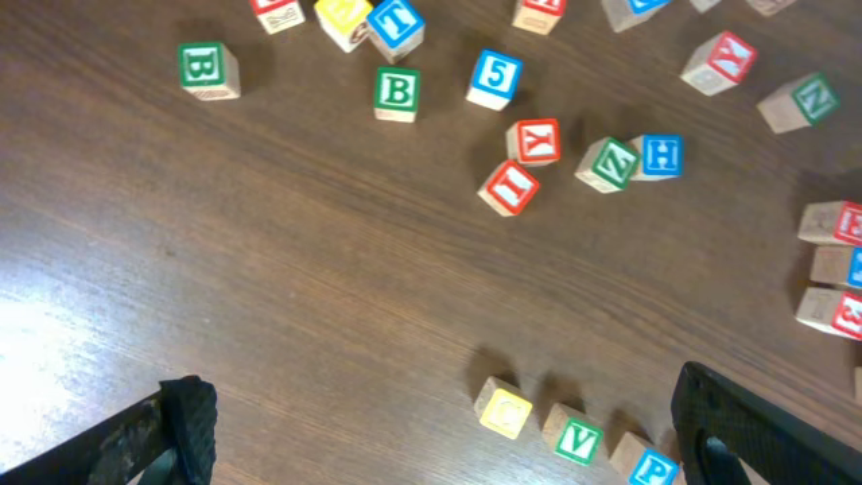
### Suppose the picture is spun 180°: on which side of the wooden-sided block located at <501, 404> does the green-faced block located at <815, 99> land, left or right?
left

### Which side of the green-faced block located at <815, 99>, left or right from the camera's view, is farther from the wooden-sided block located at <501, 404> for a hand to reach in?
right

